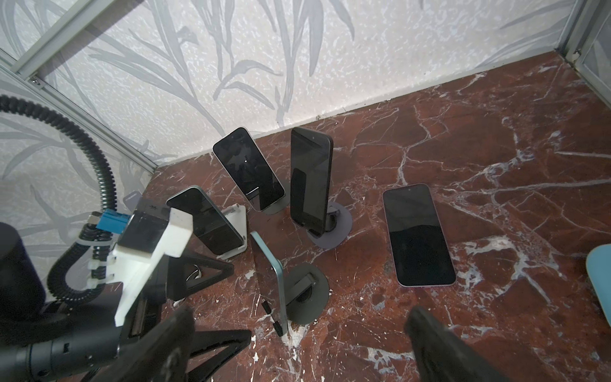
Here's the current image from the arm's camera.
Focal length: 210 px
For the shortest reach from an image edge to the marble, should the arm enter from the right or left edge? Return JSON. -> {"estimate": "right"}
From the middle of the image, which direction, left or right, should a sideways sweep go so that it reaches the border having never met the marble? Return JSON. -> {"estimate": "left"}
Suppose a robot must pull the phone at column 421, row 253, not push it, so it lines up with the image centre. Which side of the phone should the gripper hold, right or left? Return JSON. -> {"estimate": "left"}
